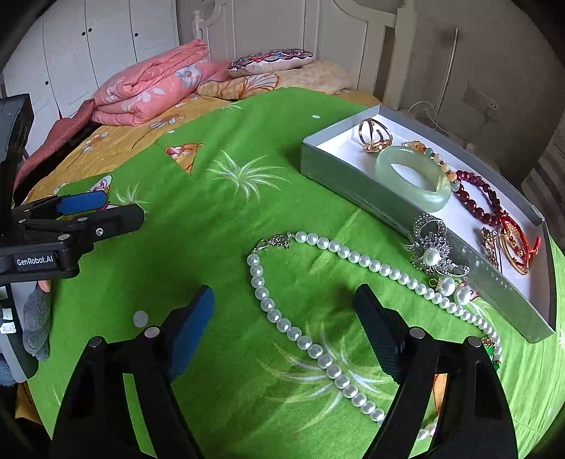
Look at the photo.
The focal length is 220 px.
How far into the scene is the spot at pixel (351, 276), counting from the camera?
5.0 in

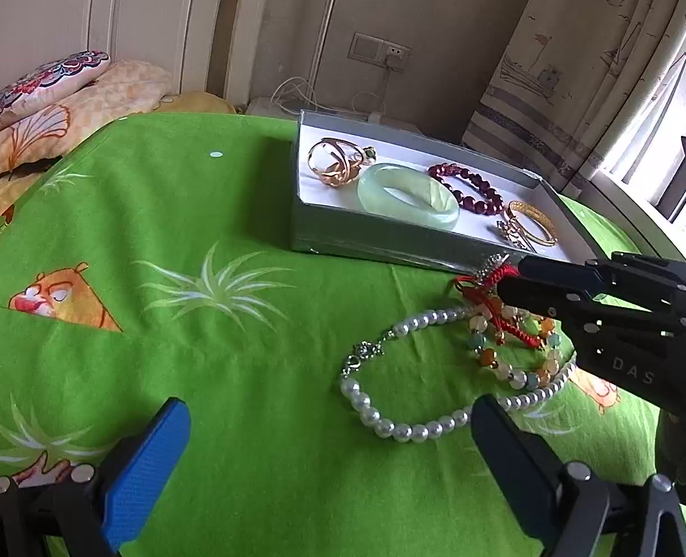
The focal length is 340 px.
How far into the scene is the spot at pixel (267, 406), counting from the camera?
4.9 in

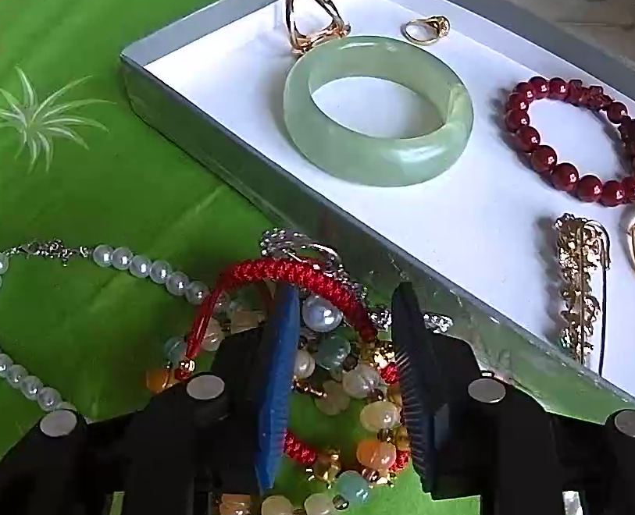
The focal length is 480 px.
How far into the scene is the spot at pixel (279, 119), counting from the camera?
7.6 in

